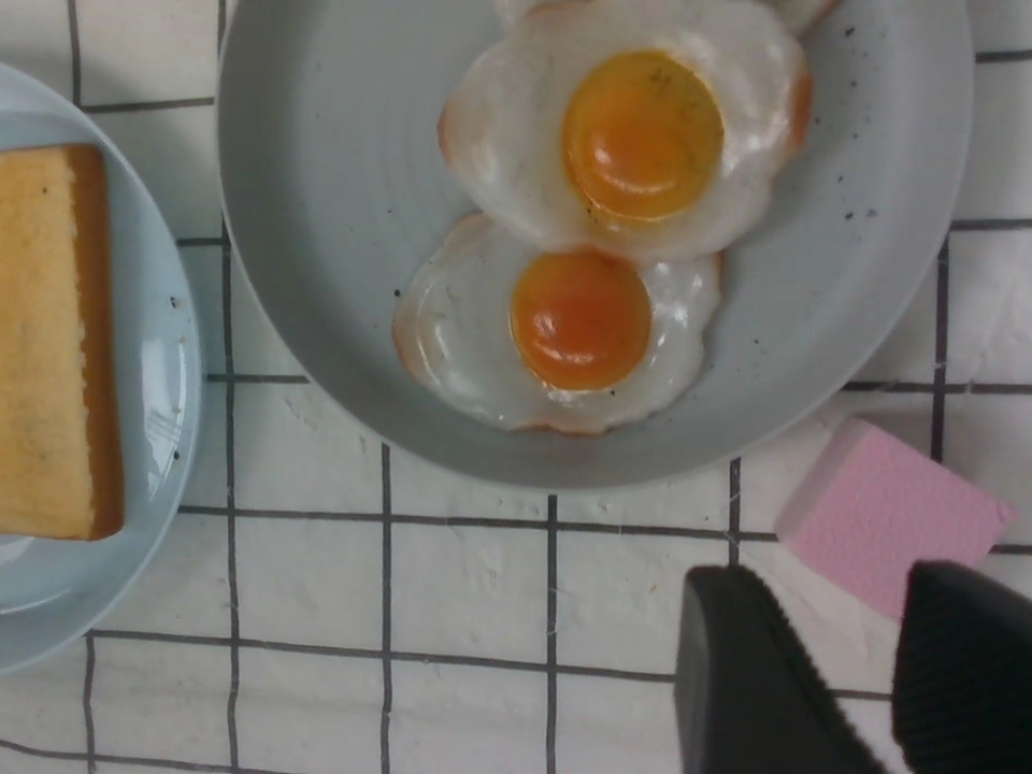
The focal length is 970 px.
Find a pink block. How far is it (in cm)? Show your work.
Position in the image: (883, 512)
Edges: (848, 591), (932, 462)
Apparent span = sqrt((932 - 848)^2 + (591 - 462)^2) = 154 px
Physical span: about 3.4 cm
Distance = focal length * physical span / apparent span = 970 * 3.4 / 154 = 21.4 cm
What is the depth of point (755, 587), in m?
0.10
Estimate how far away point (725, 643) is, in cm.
9.0
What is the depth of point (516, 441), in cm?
26.3
